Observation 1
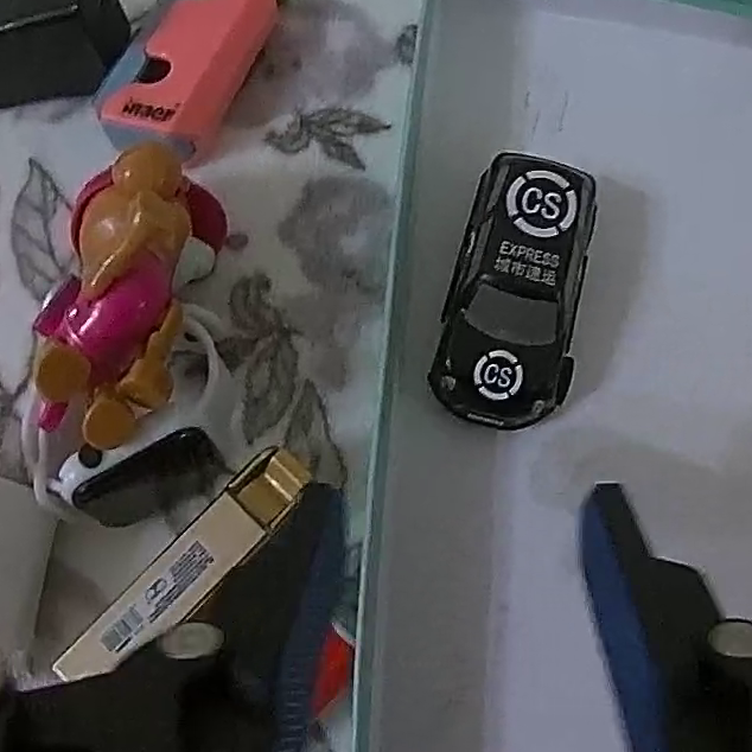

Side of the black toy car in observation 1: right.
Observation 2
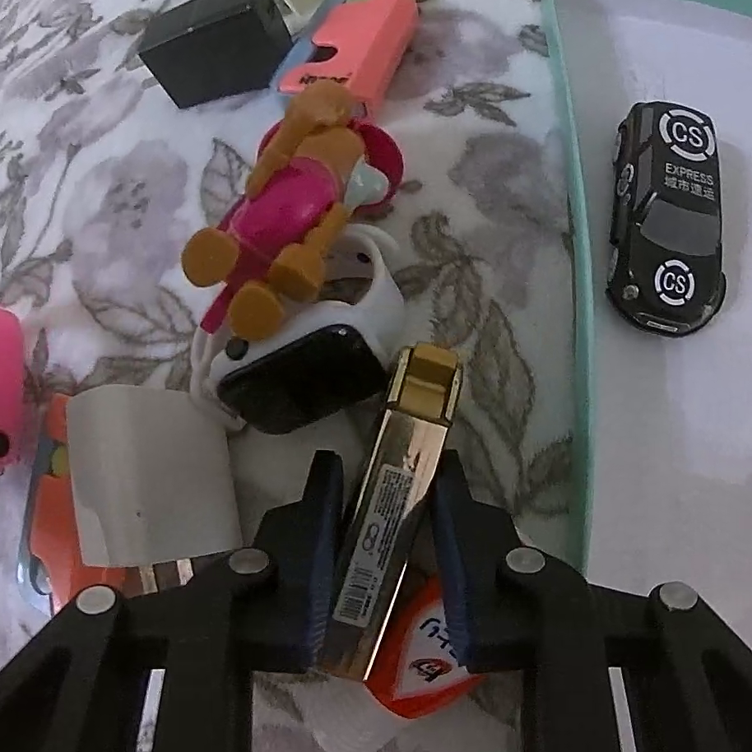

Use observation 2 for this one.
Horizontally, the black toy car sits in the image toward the right.
